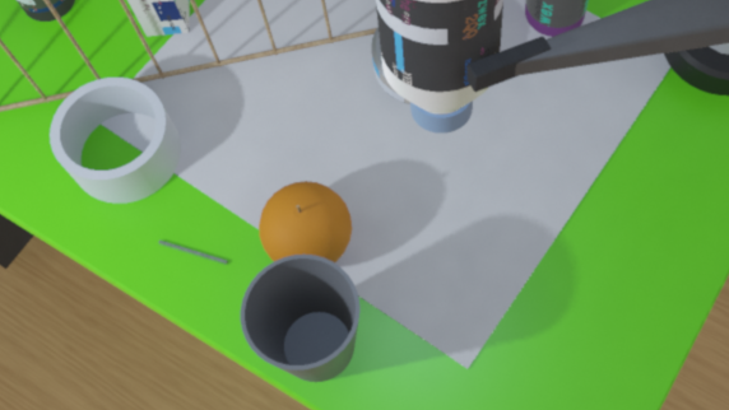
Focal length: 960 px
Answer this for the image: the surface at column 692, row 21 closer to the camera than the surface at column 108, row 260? yes
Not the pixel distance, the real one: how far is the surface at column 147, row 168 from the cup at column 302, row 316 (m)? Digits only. 0.170
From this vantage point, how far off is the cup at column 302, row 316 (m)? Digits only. 0.757
